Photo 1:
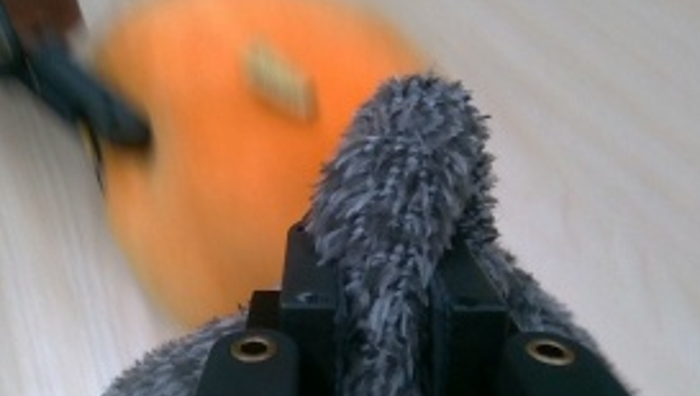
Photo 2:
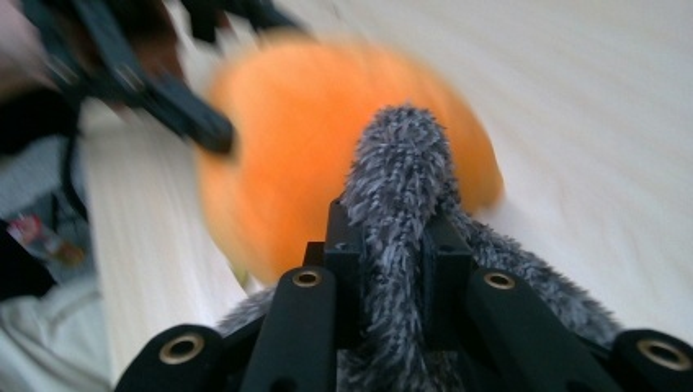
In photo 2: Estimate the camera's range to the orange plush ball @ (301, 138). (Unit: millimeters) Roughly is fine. around 128 millimeters
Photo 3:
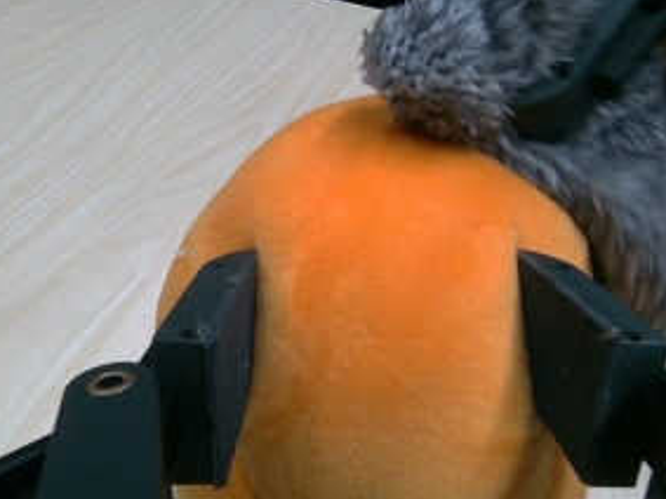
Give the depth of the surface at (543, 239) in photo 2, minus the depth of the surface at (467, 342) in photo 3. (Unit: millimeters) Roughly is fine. 97 millimeters
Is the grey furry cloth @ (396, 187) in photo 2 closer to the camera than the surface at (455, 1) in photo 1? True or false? true
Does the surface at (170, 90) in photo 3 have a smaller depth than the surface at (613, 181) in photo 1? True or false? false
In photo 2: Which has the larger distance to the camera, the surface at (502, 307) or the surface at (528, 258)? the surface at (528, 258)
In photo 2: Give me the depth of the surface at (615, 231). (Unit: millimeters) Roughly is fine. around 176 millimeters
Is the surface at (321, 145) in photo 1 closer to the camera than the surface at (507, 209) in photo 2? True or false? true
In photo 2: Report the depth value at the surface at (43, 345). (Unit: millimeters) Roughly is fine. around 294 millimeters
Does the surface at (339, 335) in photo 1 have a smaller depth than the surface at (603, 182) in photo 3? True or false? true
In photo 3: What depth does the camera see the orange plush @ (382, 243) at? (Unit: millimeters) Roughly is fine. around 103 millimeters
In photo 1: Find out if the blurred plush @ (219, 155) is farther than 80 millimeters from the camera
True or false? true
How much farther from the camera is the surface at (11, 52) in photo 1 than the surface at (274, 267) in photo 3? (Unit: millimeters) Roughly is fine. 54 millimeters
